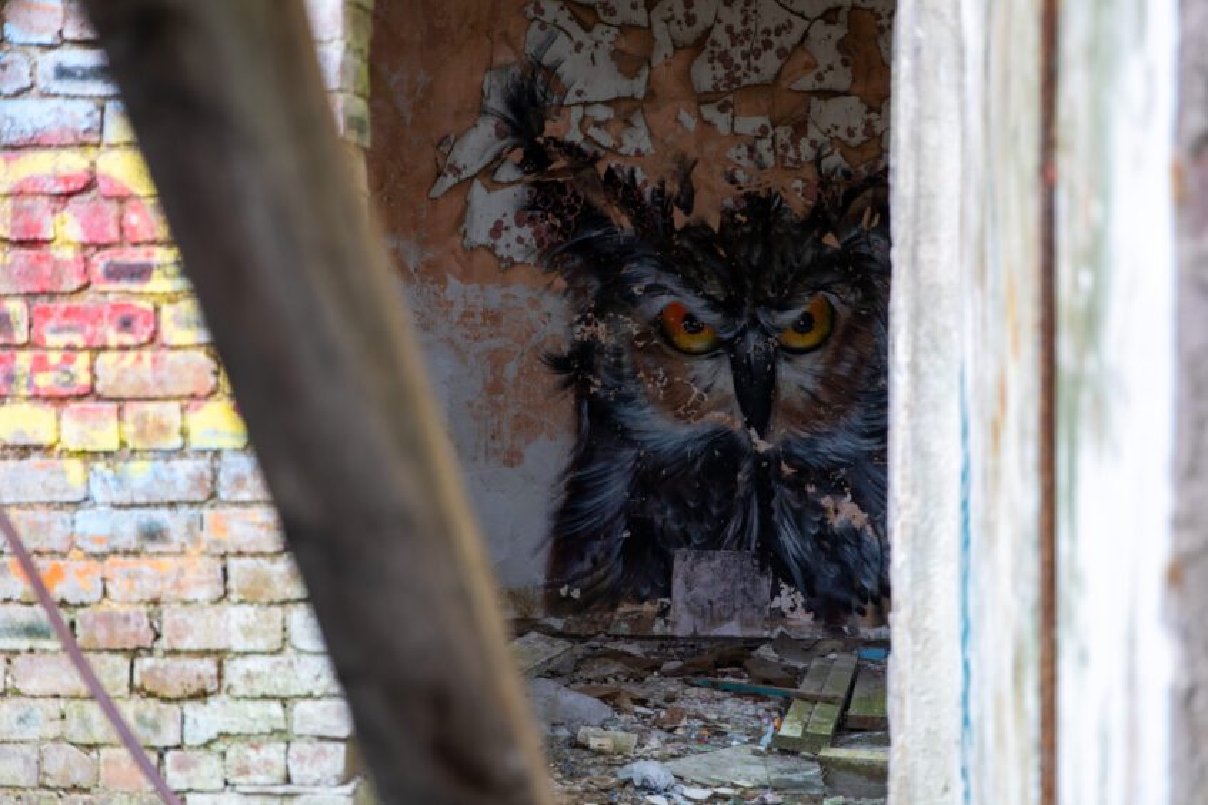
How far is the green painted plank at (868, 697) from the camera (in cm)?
542.6
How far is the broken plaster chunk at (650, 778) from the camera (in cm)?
467.2
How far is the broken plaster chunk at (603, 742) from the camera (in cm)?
505.5
